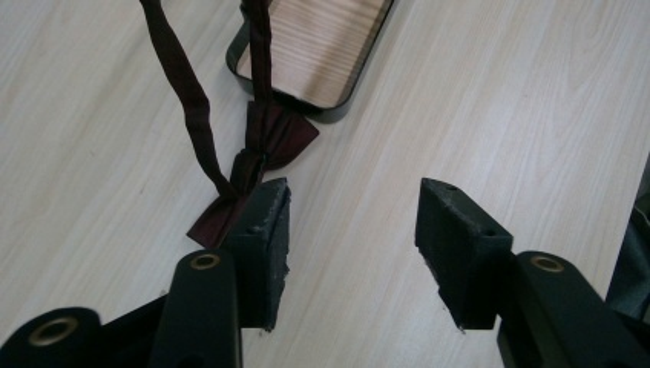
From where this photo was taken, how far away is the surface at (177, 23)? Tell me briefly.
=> I'd estimate 28.5cm.
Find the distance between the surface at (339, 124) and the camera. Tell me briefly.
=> Depth: 26.5cm.
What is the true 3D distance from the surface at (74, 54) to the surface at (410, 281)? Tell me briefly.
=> Somewhere around 33.2cm.
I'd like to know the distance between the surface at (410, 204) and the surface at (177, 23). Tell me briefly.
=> Estimated: 24.9cm.
